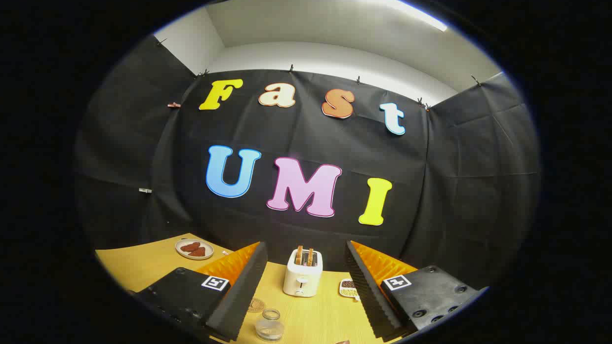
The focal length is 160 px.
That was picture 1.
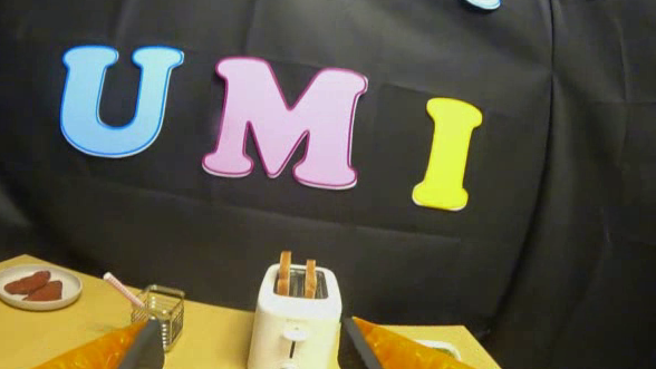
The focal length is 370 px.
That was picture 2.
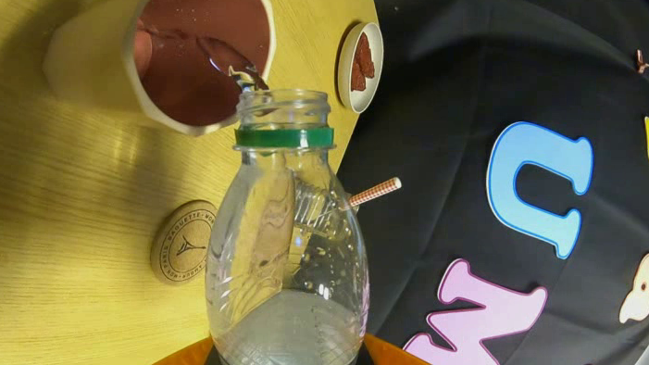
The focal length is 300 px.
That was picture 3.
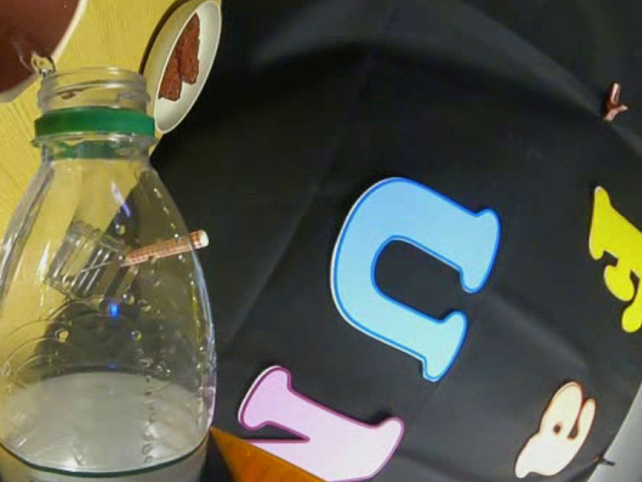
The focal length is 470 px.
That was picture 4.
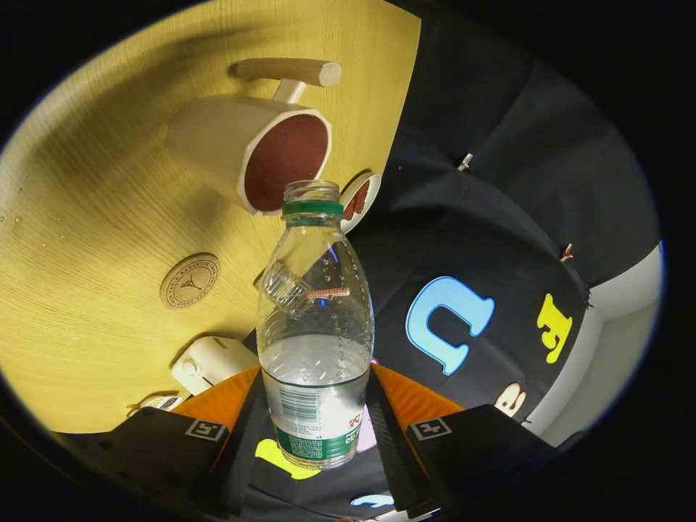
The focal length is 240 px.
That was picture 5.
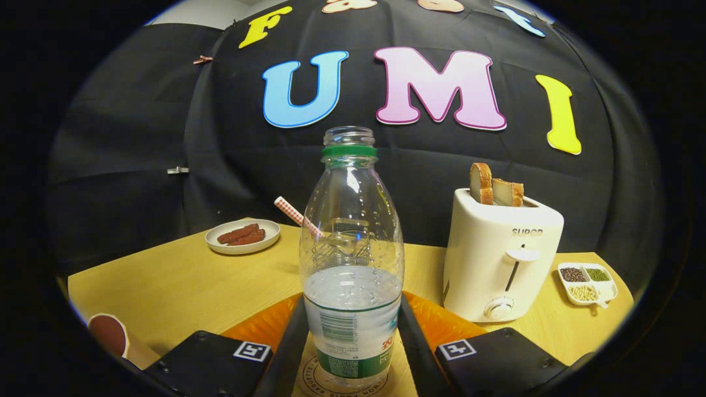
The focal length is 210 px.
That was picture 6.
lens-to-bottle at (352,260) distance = 10 centimeters.
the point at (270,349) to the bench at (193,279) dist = 35 centimeters.
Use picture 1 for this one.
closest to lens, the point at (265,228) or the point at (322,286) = The point at (322,286).
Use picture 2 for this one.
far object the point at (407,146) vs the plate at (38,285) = The point at (407,146).
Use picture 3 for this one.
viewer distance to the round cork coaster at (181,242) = 23 centimeters.
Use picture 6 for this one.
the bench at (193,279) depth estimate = 28 centimeters.
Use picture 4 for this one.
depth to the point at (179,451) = 10 centimeters.
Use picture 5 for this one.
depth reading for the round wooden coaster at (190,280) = 23 centimeters.
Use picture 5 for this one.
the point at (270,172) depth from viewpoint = 17 centimeters.
